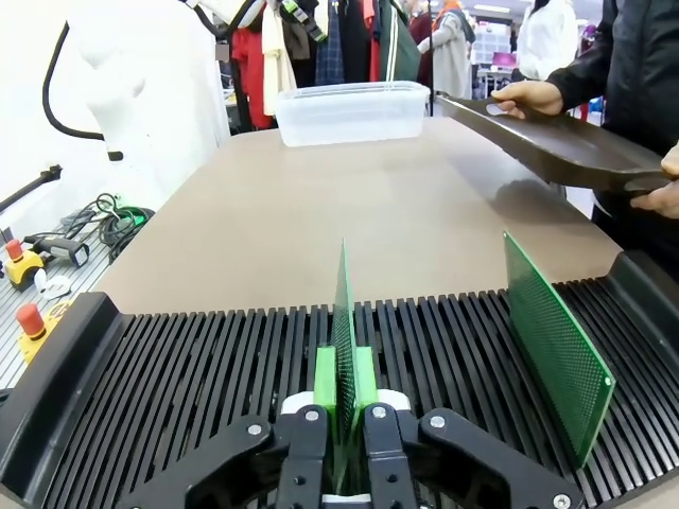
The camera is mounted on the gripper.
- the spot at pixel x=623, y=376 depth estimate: 7.3 inches
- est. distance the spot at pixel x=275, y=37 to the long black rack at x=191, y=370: 72.6 inches
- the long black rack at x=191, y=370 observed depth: 8.9 inches
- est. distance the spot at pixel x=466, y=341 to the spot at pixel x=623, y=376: 4.3 inches
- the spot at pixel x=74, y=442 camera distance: 6.8 inches
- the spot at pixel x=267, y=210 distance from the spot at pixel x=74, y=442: 14.0 inches
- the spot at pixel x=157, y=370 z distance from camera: 8.9 inches
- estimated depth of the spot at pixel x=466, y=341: 9.2 inches
